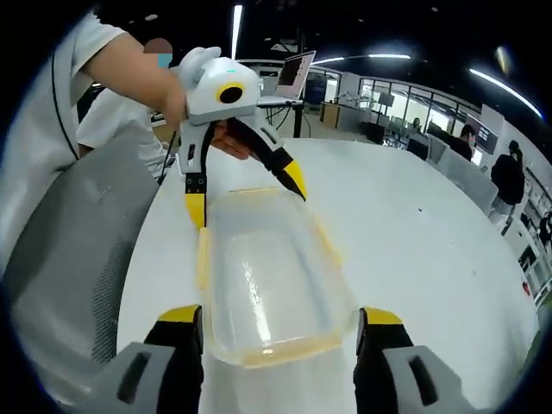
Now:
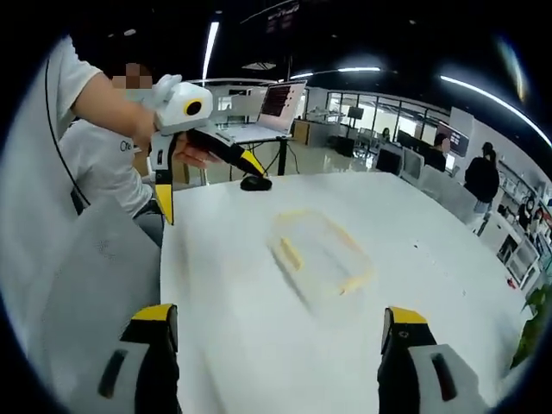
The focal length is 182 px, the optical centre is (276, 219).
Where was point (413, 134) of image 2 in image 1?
[445, 128]
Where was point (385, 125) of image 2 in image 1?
[416, 115]
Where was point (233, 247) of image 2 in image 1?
[221, 183]
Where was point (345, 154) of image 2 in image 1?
[375, 141]
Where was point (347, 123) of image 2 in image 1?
[378, 110]
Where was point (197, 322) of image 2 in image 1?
[166, 235]
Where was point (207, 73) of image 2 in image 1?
[236, 55]
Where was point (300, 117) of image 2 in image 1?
[332, 101]
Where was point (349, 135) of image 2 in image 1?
[379, 122]
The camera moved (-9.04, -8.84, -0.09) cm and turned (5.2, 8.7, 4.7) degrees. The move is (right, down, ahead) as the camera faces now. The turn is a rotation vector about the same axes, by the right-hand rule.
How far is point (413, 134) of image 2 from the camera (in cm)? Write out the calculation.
In image 1: (445, 128)
Lens distortion: too large to triangulate
Estimated depth ≈ 356.3 cm
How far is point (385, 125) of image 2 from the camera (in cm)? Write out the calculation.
In image 1: (416, 115)
Lens distortion: too large to triangulate
Estimated depth ≈ 415.8 cm
